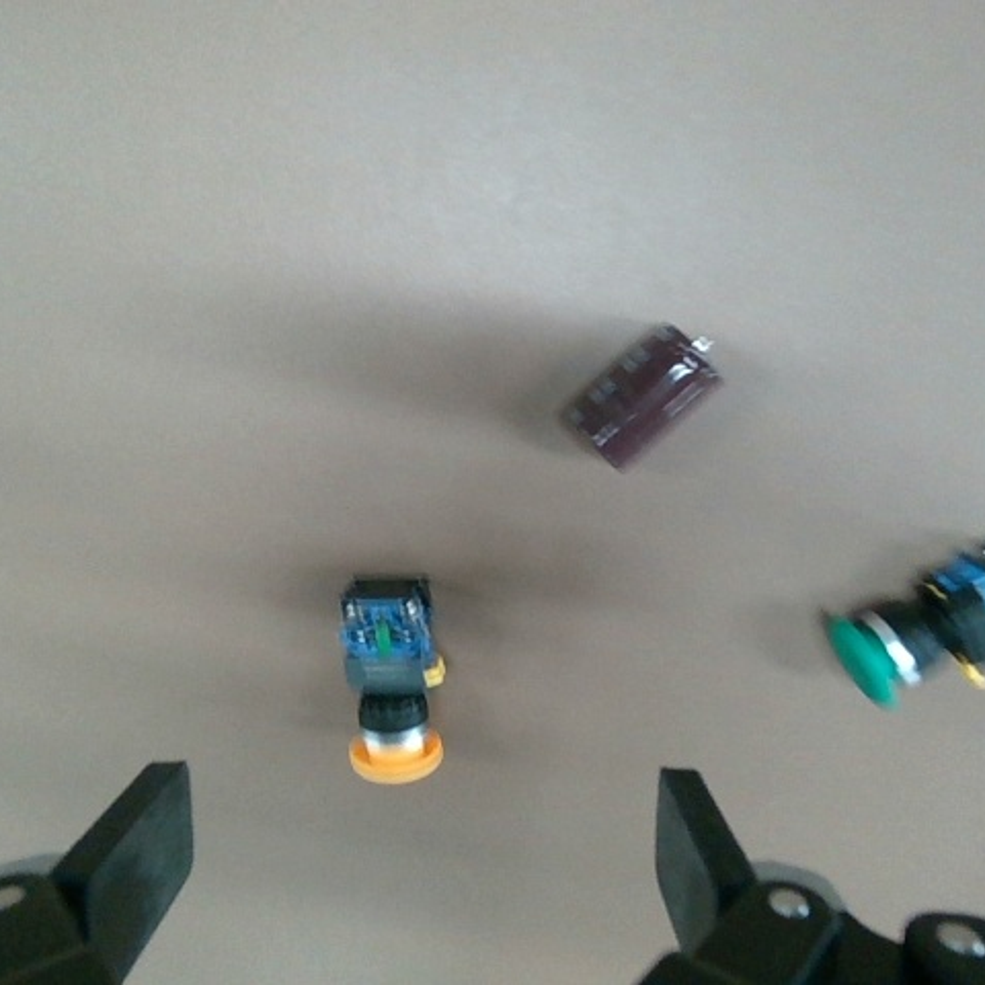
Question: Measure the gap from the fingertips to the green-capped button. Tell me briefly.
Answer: approx 9.4 inches

